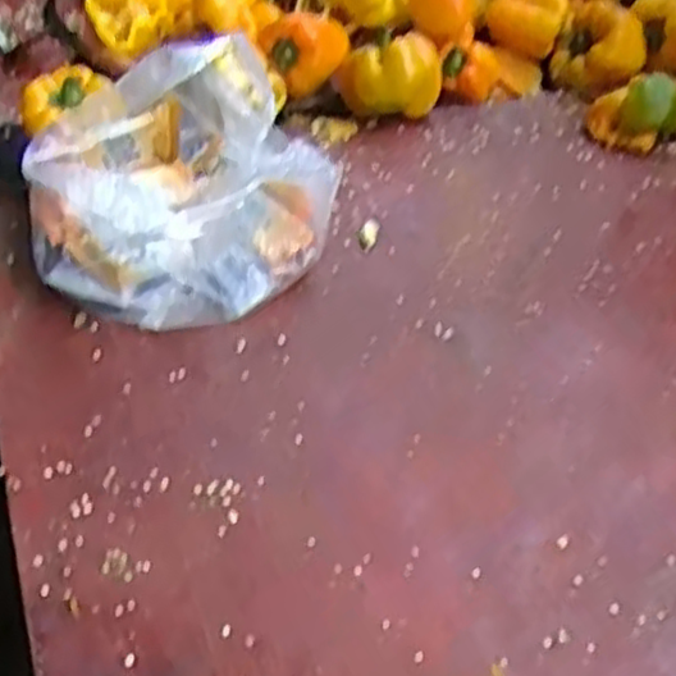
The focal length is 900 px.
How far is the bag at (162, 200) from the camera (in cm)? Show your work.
Endpoints: (39, 276), (277, 107)
Actual size ≈ 22.3 cm
Apparent size = √((277 − 39)² + (276 − 107)²) = 292 px
Depth = focal length × actual size ÷ apparent size = 900 × 22.3 ÷ 292 = 68.7 cm
